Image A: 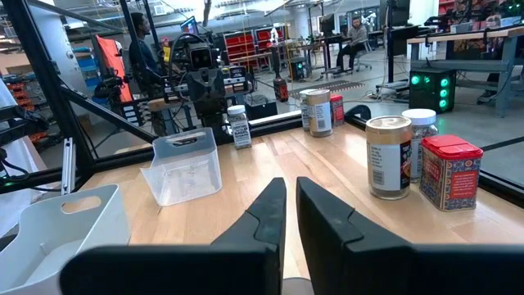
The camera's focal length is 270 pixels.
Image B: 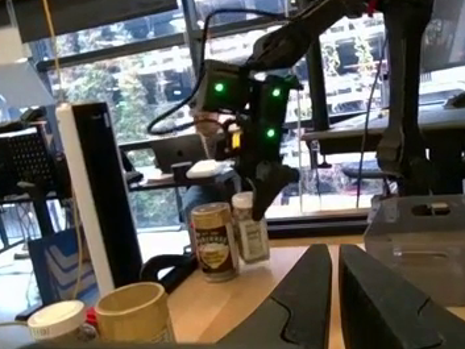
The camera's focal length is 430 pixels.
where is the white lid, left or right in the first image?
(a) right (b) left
(a)
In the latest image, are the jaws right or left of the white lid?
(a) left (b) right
(b)
